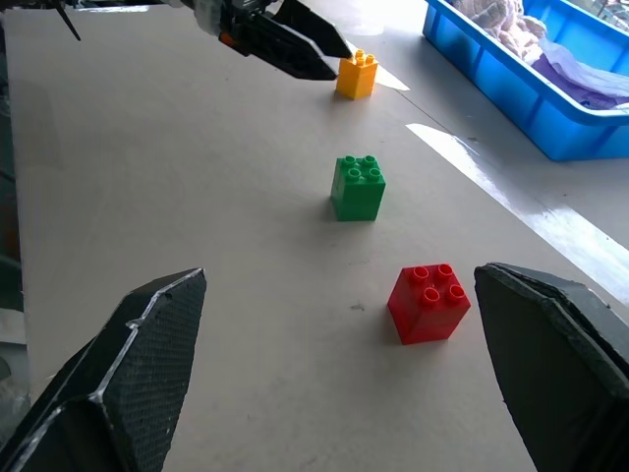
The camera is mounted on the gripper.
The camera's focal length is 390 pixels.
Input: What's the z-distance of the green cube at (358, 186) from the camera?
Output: roughly 10.8 inches
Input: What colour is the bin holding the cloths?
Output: Blue
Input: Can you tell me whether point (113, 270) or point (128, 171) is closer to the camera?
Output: point (113, 270)
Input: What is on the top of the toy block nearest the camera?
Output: It has four round raised studs on top.
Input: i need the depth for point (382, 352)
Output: roughly 8.7 inches
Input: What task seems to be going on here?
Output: Picking up toy blocks
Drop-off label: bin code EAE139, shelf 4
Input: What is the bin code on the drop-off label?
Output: EAE139
